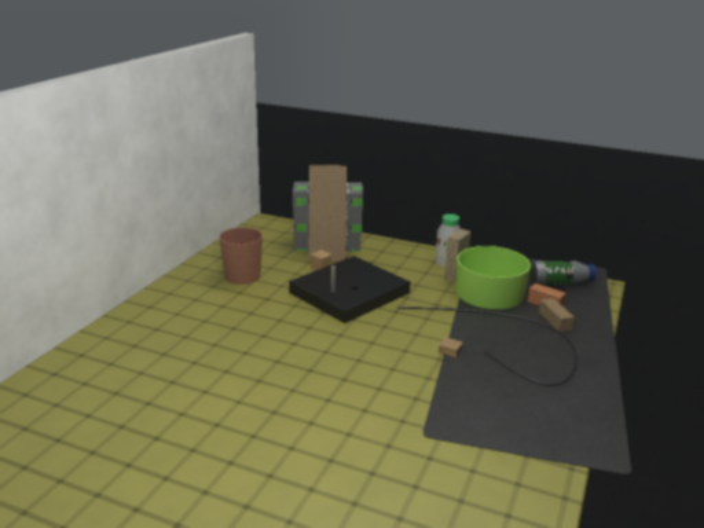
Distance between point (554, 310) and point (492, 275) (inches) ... 7.0
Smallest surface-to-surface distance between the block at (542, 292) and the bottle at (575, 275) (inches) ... 1.2
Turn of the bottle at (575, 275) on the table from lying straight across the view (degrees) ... 4
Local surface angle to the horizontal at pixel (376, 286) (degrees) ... 0
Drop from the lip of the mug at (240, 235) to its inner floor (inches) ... 3.1
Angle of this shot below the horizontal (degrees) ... 26
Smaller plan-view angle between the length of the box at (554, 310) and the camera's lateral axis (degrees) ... 75
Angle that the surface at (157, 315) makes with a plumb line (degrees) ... 90
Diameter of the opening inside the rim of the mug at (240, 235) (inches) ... 2.9
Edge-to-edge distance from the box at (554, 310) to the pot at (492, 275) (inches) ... 1.5
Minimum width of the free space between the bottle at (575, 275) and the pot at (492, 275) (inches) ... 1.0
